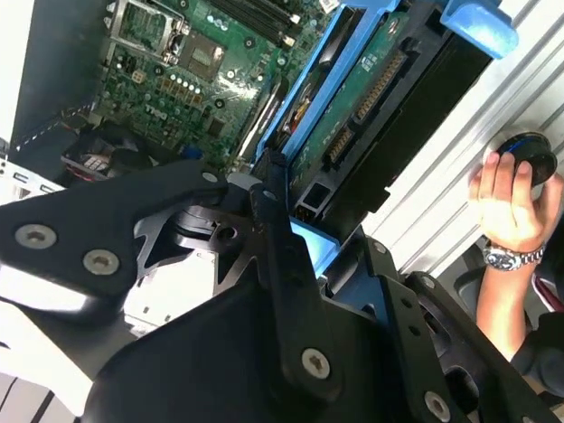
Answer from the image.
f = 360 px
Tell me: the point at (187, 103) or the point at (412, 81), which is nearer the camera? The point at (412, 81).
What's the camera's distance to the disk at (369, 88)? 0.114 m.
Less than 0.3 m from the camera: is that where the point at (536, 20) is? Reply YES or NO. NO.
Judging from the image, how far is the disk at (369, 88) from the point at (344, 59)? 0.032 m.
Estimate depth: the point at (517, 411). 0.080 m.
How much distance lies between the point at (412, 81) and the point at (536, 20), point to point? 0.386 m.
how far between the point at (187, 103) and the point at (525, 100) 0.396 m.
